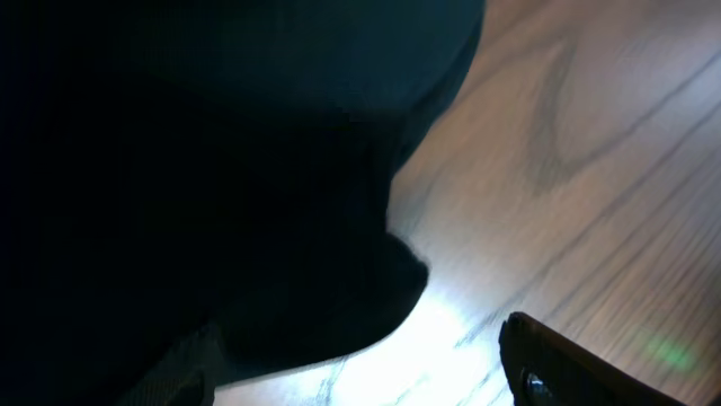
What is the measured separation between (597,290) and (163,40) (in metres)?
0.194

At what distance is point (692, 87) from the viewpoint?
0.547ft

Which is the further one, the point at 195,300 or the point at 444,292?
the point at 444,292

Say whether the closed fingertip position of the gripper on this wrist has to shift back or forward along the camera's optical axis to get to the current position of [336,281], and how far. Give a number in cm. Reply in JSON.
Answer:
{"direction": "forward", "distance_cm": 3.1}

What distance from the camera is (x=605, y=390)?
0.057 m

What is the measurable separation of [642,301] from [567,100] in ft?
0.337

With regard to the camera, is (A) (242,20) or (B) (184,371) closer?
(B) (184,371)

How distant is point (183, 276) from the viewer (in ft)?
0.371

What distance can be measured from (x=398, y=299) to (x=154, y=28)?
0.387 feet

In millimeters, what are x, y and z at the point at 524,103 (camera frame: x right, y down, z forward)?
(65, -40, 146)

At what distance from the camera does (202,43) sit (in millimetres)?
108

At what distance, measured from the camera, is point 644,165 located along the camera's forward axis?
16.4 centimetres

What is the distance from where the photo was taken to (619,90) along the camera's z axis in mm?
157

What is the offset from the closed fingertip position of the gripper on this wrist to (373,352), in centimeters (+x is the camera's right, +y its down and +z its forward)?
(0.5, 2.3, 4.5)

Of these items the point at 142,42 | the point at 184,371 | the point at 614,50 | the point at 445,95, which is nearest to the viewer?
the point at 184,371

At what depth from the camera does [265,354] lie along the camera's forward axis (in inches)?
4.84

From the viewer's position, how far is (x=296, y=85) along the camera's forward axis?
0.116 metres

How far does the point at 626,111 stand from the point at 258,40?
6.12 inches

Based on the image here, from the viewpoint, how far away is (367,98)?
0.400 feet

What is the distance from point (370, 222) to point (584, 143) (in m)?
0.101

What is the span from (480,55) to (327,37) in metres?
0.061

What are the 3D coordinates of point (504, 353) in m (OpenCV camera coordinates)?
(0.037, 0.039, 0.095)

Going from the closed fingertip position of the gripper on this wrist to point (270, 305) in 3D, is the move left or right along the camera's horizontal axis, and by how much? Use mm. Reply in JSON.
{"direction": "left", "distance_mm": 30}

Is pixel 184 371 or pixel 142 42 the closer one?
pixel 184 371

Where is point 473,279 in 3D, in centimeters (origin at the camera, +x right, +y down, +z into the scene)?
(4.5, 3.1, 14.8)

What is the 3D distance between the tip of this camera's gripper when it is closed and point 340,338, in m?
0.039

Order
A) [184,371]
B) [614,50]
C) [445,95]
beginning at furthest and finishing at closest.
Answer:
1. [614,50]
2. [445,95]
3. [184,371]
